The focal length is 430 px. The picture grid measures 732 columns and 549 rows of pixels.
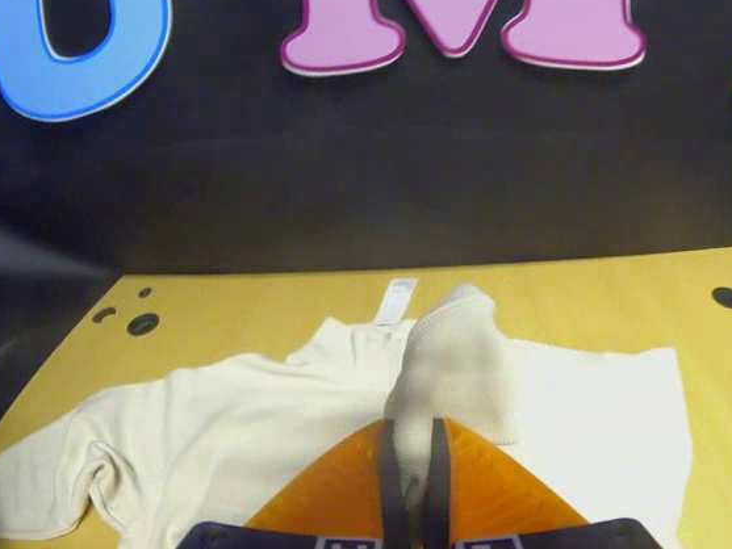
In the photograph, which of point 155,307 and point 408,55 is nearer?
point 408,55

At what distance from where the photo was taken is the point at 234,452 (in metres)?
0.365

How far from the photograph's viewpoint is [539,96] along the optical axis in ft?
1.242

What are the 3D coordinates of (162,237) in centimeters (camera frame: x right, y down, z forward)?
(-31.2, -5.9, 59.0)

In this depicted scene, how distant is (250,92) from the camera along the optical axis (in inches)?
15.62

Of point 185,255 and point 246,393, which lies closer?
point 246,393

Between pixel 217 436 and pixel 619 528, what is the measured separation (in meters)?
0.400

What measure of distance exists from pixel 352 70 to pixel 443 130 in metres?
0.124

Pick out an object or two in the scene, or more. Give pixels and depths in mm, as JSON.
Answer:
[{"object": "cream long-sleeved garment", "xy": [251, 419], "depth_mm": 404}, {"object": "white tag", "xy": [394, 301], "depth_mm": 569}]

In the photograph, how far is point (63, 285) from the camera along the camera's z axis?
24.30 inches

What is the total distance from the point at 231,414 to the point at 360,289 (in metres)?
0.278

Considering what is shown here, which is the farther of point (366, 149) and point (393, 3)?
point (366, 149)

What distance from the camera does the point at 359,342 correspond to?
48.7cm

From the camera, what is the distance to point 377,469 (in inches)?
4.25

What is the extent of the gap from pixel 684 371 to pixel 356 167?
468 mm

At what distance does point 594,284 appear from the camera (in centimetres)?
53.5

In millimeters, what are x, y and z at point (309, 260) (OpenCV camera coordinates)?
(-81, -22, 603)

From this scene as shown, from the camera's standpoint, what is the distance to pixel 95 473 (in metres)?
0.304
